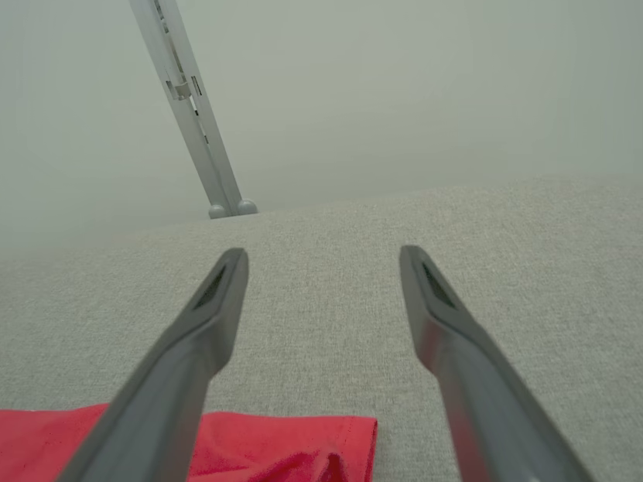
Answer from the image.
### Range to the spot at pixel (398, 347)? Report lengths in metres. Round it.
0.26 m.

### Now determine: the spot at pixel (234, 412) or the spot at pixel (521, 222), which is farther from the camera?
The spot at pixel (521, 222).

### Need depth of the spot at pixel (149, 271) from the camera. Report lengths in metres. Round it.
0.39 m.

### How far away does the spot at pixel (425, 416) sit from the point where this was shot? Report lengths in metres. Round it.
0.22 m.

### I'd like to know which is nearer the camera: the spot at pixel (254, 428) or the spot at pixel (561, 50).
The spot at pixel (254, 428).

